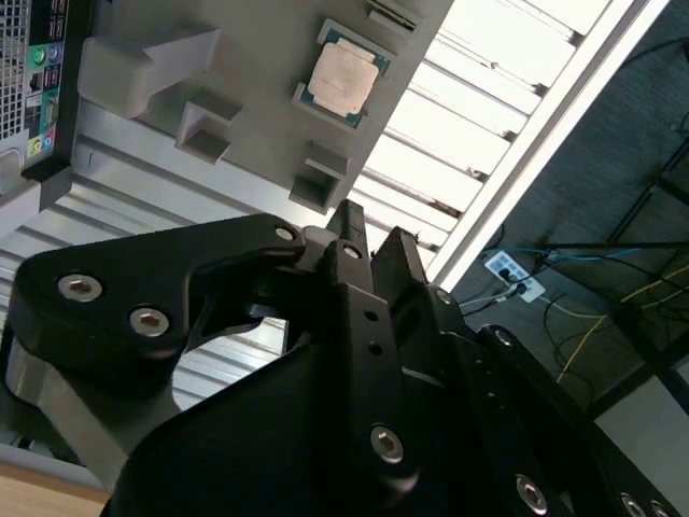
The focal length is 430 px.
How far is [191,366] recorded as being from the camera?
1.659ft

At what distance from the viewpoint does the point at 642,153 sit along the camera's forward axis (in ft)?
3.862

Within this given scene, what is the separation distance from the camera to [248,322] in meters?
0.107

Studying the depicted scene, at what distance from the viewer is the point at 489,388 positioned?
0.086 meters

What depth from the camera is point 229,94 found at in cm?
33.3

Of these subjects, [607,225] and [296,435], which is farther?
[607,225]

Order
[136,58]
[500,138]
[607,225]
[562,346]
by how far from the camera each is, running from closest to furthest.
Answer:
[136,58], [500,138], [607,225], [562,346]

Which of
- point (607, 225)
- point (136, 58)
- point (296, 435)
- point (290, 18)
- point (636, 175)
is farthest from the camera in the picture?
point (607, 225)

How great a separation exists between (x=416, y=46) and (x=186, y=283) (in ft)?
0.956

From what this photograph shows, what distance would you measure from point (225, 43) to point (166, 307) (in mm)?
300

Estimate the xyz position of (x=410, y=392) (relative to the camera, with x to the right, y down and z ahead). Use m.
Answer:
(0.014, 0.028, 0.086)

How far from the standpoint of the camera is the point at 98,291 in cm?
6.9

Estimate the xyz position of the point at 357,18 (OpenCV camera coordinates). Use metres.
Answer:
(0.011, -0.170, 0.302)

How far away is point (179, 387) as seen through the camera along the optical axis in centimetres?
52.4

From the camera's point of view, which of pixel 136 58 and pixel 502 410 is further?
pixel 136 58

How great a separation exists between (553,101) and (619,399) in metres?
1.761

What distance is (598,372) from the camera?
1.630 metres

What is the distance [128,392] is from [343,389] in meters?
0.034

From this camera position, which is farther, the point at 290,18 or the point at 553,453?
the point at 290,18

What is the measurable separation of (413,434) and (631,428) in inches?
78.03

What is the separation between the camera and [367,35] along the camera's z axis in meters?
0.307

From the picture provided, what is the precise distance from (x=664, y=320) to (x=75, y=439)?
1831 millimetres

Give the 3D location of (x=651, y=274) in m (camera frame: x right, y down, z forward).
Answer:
(0.999, 0.058, 1.363)
